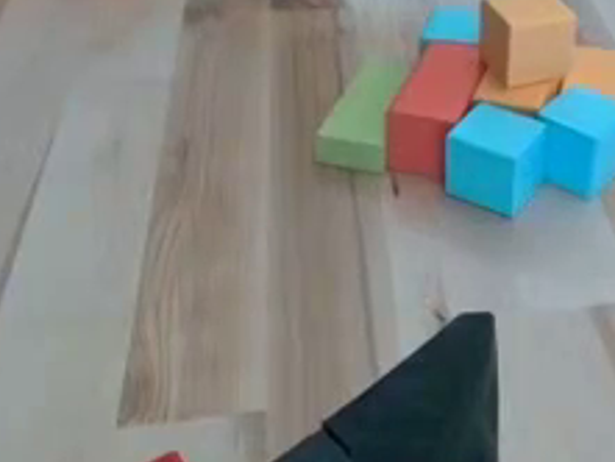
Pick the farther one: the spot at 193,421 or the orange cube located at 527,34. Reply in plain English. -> Of the spot at 193,421 and the orange cube located at 527,34, the more distant from the viewpoint is the orange cube located at 527,34.
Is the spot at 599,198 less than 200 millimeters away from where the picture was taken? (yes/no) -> no
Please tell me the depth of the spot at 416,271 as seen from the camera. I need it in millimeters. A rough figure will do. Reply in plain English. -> Relative to the camera, the spot at 416,271 sits at a depth of 333 millimeters.
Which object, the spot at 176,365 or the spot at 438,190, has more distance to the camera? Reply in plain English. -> Comparing the spot at 438,190 and the spot at 176,365, the more distant object is the spot at 438,190.
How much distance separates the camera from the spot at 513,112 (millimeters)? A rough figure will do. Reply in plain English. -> The z-distance from the camera to the spot at 513,112 is 355 millimeters.
